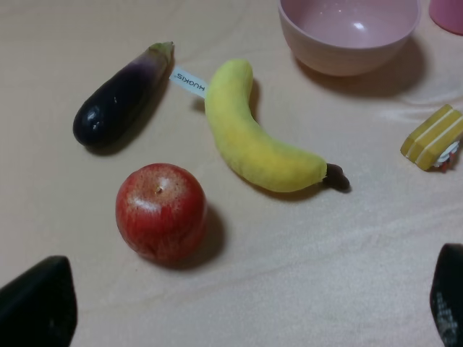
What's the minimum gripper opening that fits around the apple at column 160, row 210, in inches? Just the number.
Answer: 3
